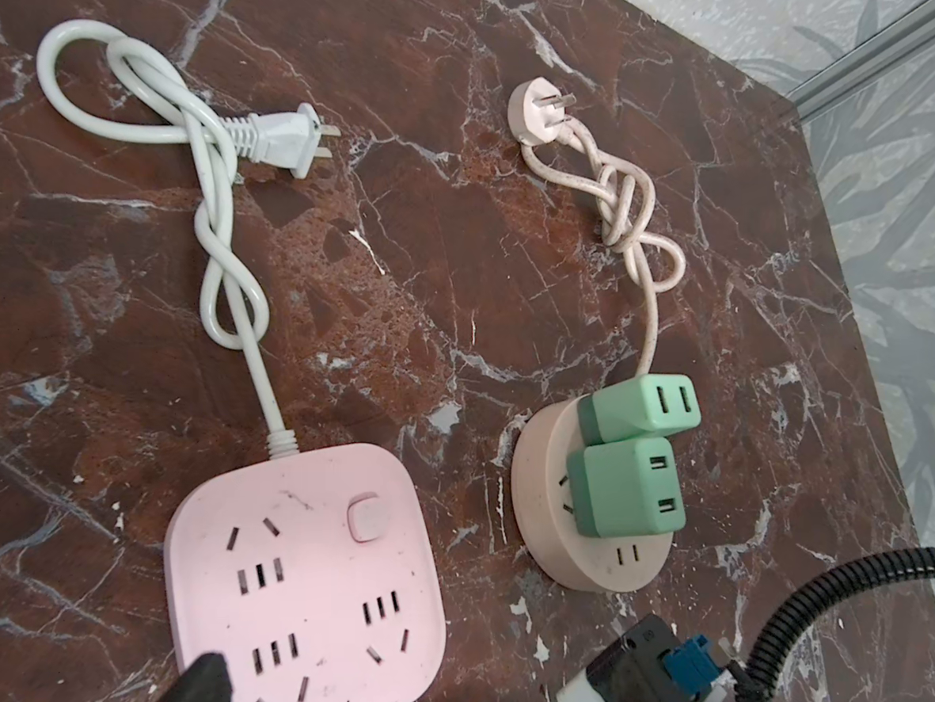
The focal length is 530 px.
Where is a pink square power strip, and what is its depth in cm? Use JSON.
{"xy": [301, 570], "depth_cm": 19.7}
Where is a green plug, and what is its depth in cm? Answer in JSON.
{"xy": [623, 477], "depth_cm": 24.8}
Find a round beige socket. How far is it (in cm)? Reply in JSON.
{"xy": [586, 563], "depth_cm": 27.0}
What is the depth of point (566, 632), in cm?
29.0
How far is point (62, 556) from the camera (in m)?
0.186
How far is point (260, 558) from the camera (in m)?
0.190
